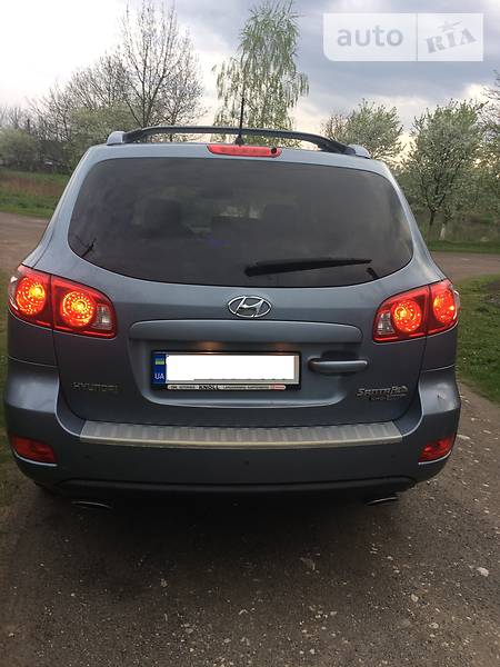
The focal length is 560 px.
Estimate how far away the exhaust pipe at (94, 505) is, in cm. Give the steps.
Endpoints: (72, 502), (111, 506)
Actual span ≈ 16.2 cm
Span in pixels = sqrt((111 - 72)^2 + (506 - 502)^2) = 39 px
Distance = focal length * actual span / span in pixels = 560 * 16.2 / 39 = 232.6 cm
